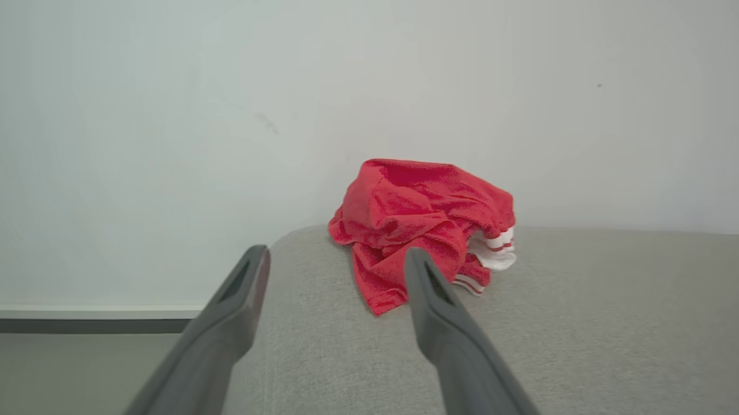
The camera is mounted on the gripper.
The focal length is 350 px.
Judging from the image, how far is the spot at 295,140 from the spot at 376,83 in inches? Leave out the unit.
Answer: 5.9
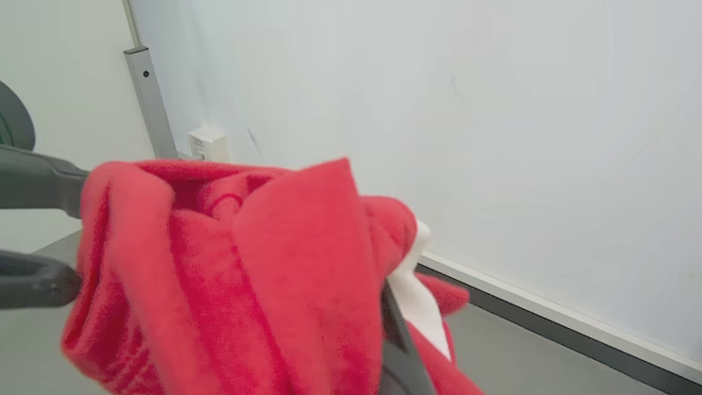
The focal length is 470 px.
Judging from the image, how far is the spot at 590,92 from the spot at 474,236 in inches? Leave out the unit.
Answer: 10.9
